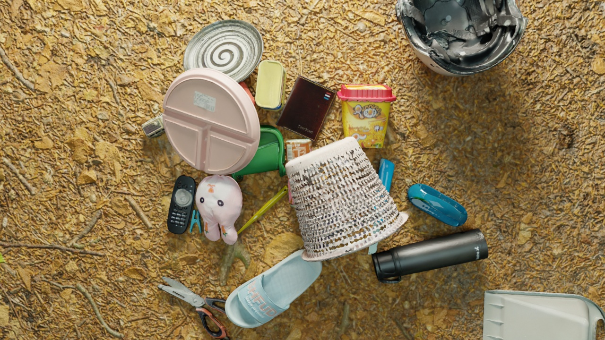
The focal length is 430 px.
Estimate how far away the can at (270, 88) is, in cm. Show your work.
Edges: (273, 60), (267, 109)
Physical size across the line of sight ≈ 10.6 cm
Size in the image = √((273 - 267)² + (109 - 60)²) = 49 px
Depth = focal length · physical size / size in the image = 430 · 10.6 / 49 = 93.0 cm
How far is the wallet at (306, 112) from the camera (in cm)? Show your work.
Edges: (318, 83), (296, 133)
Physical size across the line of sight ≈ 12.2 cm
Size in the image = √((318 - 296)² + (133 - 83)²) = 55 px
Depth = focal length · physical size / size in the image = 430 · 12.2 / 55 = 95.4 cm
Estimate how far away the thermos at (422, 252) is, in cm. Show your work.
Edges: (375, 270), (485, 240)
Physical size across the line of sight ≈ 25.6 cm
Size in the image = √((485 - 375)² + (270 - 240)²) = 114 px
Depth = focal length · physical size / size in the image = 430 · 25.6 / 114 = 96.6 cm
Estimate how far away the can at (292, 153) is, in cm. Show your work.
Edges: (289, 139), (292, 205)
Physical size across the line of sight ≈ 14.4 cm
Size in the image = √((292 - 289)² + (205 - 139)²) = 66 px
Depth = focal length · physical size / size in the image = 430 · 14.4 / 66 = 93.8 cm
